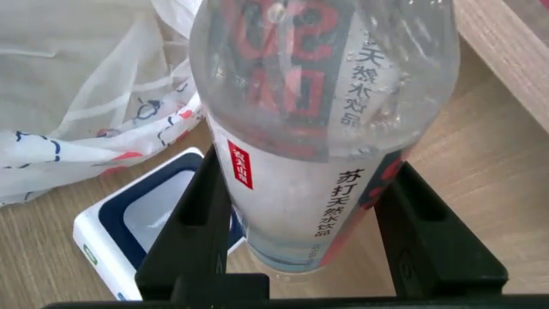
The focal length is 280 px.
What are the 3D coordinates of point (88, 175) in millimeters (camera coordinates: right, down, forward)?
(-148, 18, 226)

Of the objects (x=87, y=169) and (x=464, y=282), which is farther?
(x=87, y=169)

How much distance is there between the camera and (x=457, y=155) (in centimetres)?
34.0

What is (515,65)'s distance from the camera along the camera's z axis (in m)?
0.161

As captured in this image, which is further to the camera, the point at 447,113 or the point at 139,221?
the point at 447,113

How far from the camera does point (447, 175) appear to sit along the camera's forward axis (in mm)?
356

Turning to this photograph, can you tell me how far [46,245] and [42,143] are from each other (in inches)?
3.51

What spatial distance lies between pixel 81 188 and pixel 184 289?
23.4 cm

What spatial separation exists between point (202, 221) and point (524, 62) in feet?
0.626

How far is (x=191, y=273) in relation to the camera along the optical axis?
0.069 metres

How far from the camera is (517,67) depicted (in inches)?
6.30

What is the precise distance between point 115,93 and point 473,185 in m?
0.425

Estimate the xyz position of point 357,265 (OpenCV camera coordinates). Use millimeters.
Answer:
(101, 130, 322)

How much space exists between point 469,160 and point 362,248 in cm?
16.7

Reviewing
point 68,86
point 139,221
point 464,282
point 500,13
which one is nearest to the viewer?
point 464,282

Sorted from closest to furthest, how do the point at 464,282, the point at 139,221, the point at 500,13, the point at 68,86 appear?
the point at 464,282 < the point at 500,13 < the point at 139,221 < the point at 68,86

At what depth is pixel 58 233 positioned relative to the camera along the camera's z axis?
0.728 feet

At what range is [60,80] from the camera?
0.279 m

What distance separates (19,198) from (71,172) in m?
0.048

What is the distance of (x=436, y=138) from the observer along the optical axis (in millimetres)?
354

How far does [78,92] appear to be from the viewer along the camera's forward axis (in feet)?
0.917

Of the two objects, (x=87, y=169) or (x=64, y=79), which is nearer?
(x=87, y=169)

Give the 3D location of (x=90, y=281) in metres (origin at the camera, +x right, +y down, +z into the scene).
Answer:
(-0.140, 0.099, 0.216)
